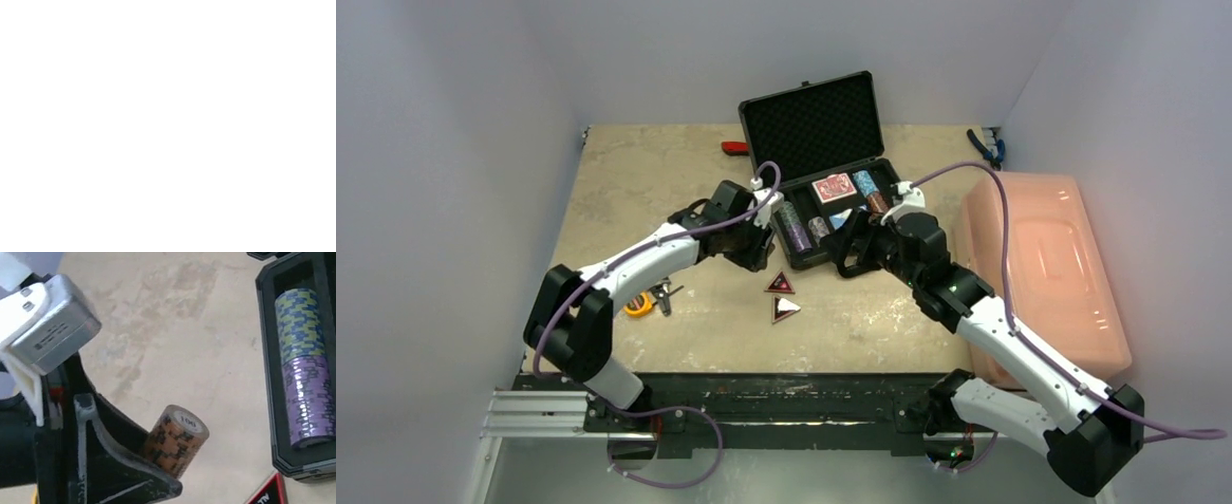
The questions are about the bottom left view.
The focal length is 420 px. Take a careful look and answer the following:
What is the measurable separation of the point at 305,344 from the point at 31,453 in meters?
0.212

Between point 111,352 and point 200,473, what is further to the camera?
point 111,352

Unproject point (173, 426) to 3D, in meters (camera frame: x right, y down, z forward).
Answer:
(0.005, 0.035, 0.307)

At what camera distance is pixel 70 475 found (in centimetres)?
26.5

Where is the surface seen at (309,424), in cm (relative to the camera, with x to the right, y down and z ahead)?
(10.4, 3.4, 29.5)

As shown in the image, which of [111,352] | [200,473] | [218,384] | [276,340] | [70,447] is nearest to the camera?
[70,447]

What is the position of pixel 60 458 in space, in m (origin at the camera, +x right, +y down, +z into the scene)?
(-0.063, 0.049, 0.264)

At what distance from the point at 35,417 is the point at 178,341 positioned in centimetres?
30.2

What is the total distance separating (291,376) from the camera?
0.322 meters

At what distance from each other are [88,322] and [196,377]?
0.274 meters

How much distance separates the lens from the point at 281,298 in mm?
357

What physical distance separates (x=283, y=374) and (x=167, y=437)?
108mm

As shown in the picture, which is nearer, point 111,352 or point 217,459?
point 217,459

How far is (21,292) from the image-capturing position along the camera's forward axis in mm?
235

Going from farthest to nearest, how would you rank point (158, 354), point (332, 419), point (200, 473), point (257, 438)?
point (158, 354), point (200, 473), point (257, 438), point (332, 419)

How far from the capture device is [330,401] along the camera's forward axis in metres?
0.304

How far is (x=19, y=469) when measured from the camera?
0.265 metres

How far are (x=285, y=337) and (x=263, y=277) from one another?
0.090 m

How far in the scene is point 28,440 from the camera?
0.263 m

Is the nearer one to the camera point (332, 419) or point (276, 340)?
point (332, 419)

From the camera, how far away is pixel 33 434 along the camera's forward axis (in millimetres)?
262

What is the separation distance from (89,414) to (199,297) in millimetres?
330

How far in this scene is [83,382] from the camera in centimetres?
30.4
